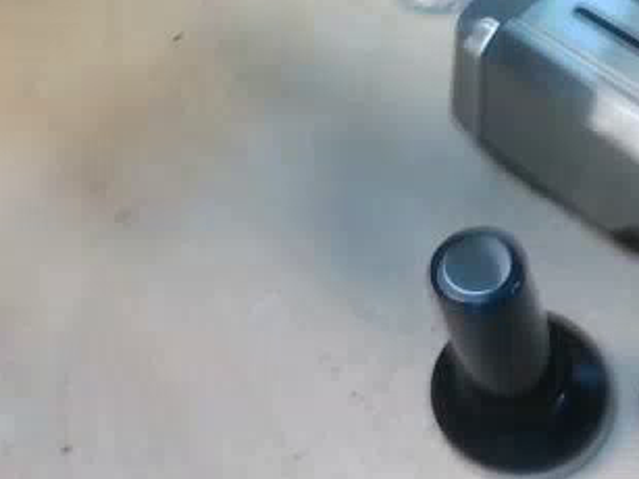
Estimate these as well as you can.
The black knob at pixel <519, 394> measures 4.4 centimetres across.
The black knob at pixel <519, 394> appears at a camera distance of 34.2 centimetres.
